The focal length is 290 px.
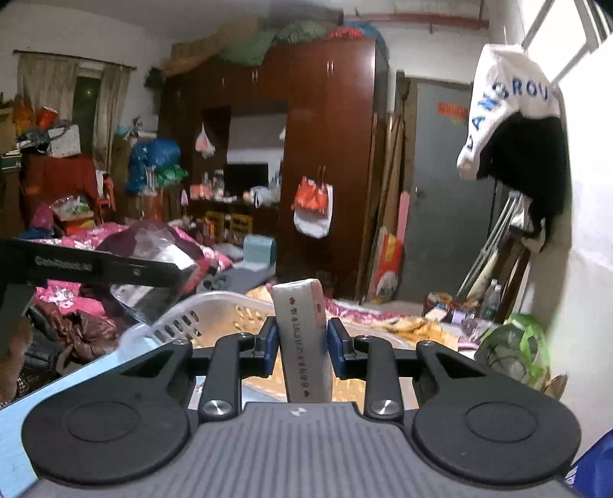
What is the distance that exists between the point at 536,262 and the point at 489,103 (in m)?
0.723

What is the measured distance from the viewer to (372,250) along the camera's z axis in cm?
250.7

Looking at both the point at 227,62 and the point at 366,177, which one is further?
the point at 227,62

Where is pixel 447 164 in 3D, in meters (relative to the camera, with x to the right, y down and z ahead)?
(1.244, -0.803, 2.181)

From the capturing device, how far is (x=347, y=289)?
2.466m

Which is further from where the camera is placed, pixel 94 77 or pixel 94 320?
pixel 94 77

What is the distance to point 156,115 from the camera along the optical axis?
3239mm

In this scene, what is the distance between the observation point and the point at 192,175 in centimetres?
302.7

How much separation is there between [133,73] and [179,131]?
48.96 inches

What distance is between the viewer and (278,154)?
120.50 inches

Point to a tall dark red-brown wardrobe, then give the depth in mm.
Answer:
(326, 153), 2324 mm

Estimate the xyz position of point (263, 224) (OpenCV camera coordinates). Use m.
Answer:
(-0.400, -0.307, 2.743)

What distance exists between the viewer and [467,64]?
1.999 meters

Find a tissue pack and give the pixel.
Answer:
(305,341)

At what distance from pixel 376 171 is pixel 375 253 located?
715mm

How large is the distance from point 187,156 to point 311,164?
63.01 inches

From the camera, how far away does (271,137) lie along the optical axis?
3.054 metres

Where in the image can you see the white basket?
(215, 310)

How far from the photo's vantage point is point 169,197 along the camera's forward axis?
2889 mm

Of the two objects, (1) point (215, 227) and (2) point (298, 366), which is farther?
(1) point (215, 227)
